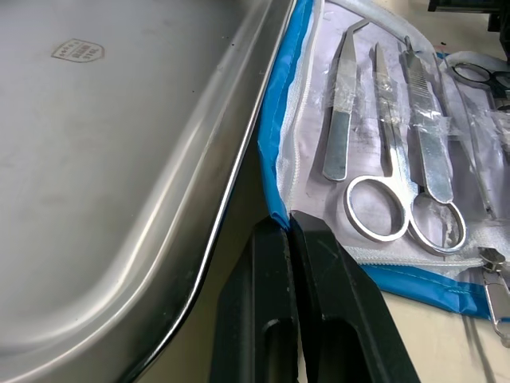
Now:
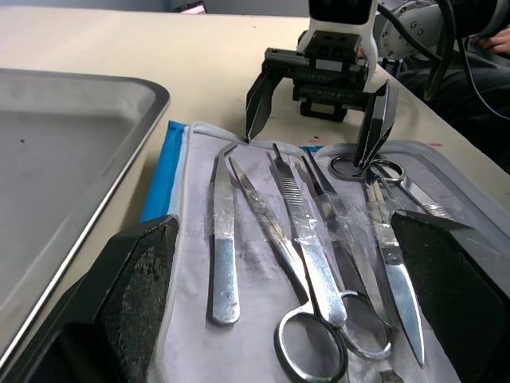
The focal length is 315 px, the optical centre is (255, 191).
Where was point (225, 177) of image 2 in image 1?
[352, 56]
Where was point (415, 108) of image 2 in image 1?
out of view
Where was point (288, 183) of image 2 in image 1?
[416, 75]
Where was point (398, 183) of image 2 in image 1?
out of view
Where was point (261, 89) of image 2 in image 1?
out of view
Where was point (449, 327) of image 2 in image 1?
on the gripper
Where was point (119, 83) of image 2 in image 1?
out of view
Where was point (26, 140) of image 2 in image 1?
out of view
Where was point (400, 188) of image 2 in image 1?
out of view
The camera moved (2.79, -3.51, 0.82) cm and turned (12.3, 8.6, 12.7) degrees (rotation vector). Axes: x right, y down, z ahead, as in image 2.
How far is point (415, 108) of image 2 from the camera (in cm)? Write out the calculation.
Same point in image 1: out of view, so can't triangulate
Depth by eye: about 30.0 cm
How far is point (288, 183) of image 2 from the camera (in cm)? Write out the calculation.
Same point in image 1: (416, 75)
Lens distortion: small
Without the rotation = (416, 75) rotated by (-12.3, -8.6, -12.7) degrees = (334, 127)
Shift in y = 127 - 183 = -56 px
Pixels from centre = 127 - 191 = -64 px
Depth = (focal length * move down - pixels from centre * move ahead) / shift = (315 * (-3.51) - (-64) * 0.82) / (-56) = (-1105.65 - (-52.48)) / (-56) = -1053.17 / (-56) = 18.8 cm
